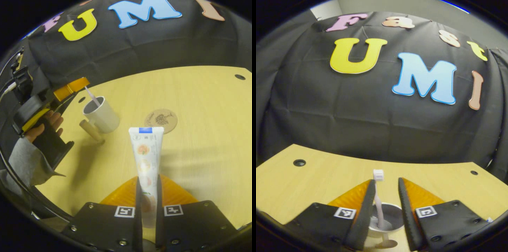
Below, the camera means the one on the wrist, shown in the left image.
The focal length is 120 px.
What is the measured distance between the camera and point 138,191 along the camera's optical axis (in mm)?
99

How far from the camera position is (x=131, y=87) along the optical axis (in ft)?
1.724

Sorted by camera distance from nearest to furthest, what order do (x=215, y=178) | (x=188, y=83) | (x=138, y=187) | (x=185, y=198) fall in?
1. (x=185, y=198)
2. (x=138, y=187)
3. (x=215, y=178)
4. (x=188, y=83)

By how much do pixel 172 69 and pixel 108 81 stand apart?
419 millimetres

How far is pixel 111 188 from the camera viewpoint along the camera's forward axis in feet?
0.808

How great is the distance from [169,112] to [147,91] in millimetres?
178

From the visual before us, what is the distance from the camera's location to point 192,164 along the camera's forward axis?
20.0 cm

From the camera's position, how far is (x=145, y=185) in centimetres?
11.4

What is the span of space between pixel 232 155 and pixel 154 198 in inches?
8.36

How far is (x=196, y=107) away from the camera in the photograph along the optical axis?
29.1cm

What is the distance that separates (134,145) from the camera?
0.111 meters

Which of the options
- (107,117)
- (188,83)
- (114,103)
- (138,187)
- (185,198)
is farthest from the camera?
(114,103)

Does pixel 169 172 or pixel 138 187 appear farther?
pixel 169 172

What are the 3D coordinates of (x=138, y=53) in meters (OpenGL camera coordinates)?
(0.043, 0.474, -0.514)

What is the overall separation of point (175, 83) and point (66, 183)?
2.033ft

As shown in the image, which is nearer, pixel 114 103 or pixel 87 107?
pixel 87 107

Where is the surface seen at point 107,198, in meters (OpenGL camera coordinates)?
(-0.022, -0.078, -0.087)

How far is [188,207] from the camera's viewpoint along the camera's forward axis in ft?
0.172

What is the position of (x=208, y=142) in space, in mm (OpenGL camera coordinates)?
(195, -45, -211)

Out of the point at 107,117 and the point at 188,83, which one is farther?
the point at 188,83

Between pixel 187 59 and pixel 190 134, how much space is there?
51.5 centimetres

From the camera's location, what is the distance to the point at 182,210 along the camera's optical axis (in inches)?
2.02

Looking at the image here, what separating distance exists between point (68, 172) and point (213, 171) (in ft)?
1.473
